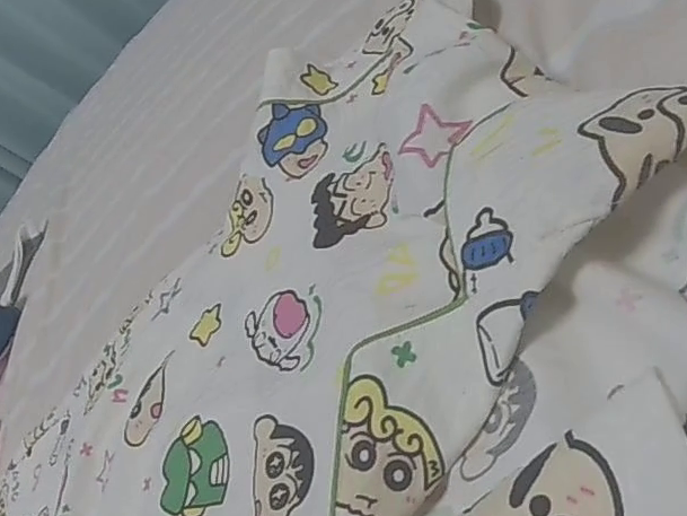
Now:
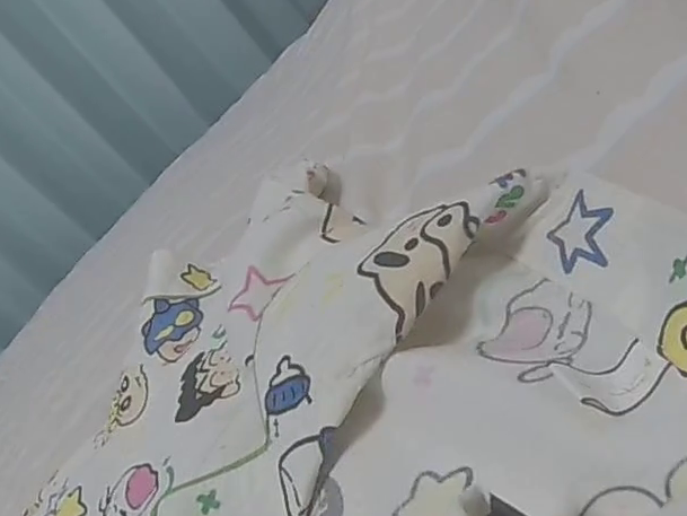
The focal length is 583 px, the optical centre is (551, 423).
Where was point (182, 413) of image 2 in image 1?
[320, 239]
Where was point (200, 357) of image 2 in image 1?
[331, 178]
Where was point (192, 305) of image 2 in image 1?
[313, 112]
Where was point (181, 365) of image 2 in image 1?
[308, 183]
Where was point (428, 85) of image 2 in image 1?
out of view
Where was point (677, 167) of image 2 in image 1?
out of view
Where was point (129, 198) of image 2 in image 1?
out of view
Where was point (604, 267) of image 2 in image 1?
out of view
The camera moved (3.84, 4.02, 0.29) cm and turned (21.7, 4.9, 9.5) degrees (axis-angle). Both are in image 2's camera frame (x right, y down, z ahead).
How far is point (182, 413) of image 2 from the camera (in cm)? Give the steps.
In image 1: (320, 239)
Lens distortion: too large to triangulate
Estimated depth ≈ 24.3 cm
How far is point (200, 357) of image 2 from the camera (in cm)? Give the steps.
In image 1: (331, 178)
Lens distortion: too large to triangulate
Estimated depth ≈ 26.2 cm
